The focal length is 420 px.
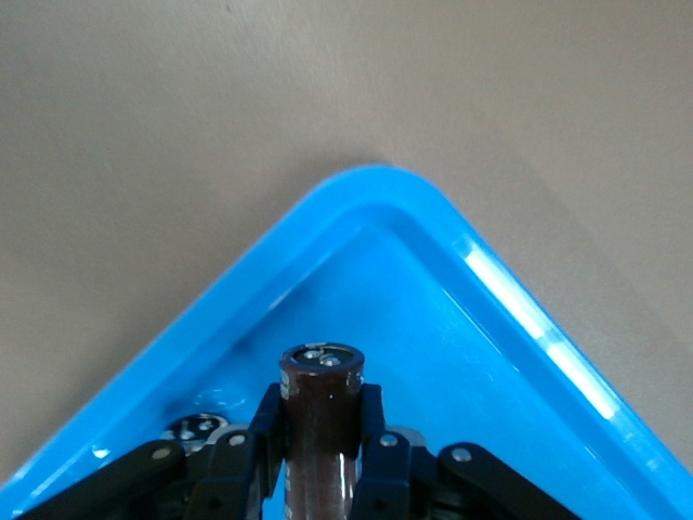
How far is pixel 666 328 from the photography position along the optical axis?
0.642ft

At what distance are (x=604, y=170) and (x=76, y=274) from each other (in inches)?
9.89

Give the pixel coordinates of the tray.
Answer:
[510,358]

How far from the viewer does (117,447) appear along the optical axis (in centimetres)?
19.3

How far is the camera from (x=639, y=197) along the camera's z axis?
0.615ft

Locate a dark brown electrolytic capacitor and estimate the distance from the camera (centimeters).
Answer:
[323,394], 13.8 centimeters

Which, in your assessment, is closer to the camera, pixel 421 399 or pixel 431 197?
pixel 431 197

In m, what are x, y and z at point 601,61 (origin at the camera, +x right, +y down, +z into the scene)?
(0.109, -0.088, 0.180)

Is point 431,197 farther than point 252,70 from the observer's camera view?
No

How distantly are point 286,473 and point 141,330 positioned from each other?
0.108m

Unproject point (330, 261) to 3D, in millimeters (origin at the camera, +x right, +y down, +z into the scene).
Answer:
(-9, -1, 190)

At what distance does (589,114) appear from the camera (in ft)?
0.601

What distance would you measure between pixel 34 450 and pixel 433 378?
20.7 centimetres

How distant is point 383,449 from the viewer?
114mm

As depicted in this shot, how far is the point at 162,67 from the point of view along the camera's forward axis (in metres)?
0.187

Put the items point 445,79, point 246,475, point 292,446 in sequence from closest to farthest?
point 246,475
point 292,446
point 445,79

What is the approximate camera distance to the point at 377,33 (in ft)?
0.596

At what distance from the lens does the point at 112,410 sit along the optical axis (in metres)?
0.173

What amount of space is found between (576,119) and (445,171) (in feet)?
0.201
